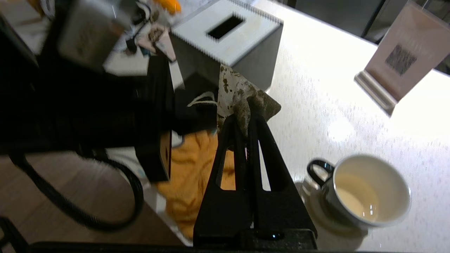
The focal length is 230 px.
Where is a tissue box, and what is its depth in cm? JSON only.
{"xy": [229, 34], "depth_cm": 35.7}
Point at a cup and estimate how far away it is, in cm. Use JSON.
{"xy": [366, 192], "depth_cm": 33.5}
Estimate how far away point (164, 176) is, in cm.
17.7
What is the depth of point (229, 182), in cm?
37.2
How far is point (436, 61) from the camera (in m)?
0.36
